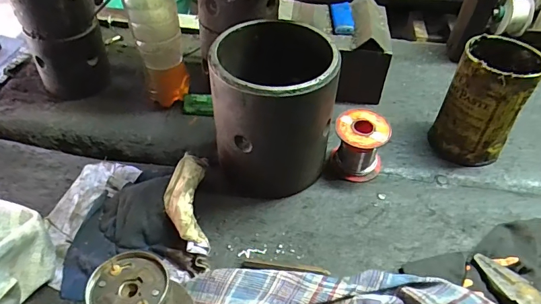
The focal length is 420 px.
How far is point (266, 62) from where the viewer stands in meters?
0.400

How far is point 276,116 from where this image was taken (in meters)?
0.331

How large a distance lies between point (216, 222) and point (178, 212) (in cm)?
5.0

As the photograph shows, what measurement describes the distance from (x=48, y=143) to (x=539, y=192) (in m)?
0.539

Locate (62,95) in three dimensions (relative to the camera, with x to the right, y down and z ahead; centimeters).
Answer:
(-25.1, -6.9, 50.1)

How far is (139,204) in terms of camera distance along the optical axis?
372 millimetres

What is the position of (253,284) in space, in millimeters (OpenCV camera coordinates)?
(-14, 108, 339)

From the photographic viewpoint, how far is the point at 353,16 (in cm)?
51.0

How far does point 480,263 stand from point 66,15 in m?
0.465

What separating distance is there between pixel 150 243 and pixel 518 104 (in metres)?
0.363

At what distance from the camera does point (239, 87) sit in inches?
12.56

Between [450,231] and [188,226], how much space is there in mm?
239

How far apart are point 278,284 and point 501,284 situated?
7.02 inches

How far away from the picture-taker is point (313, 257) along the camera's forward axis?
14.57 inches

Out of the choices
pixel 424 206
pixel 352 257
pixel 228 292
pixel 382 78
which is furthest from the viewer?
pixel 382 78

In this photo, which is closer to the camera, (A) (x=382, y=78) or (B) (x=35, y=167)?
(B) (x=35, y=167)

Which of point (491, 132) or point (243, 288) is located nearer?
point (243, 288)

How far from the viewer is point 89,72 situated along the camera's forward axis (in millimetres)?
496

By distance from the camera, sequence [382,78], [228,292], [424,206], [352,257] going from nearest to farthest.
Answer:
[228,292], [352,257], [424,206], [382,78]

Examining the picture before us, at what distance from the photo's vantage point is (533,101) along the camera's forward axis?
542 millimetres

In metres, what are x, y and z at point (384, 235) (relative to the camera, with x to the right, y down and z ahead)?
(0.105, 0.077, 0.383)

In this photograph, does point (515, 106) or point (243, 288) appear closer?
point (243, 288)

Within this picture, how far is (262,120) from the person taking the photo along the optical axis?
0.338 metres
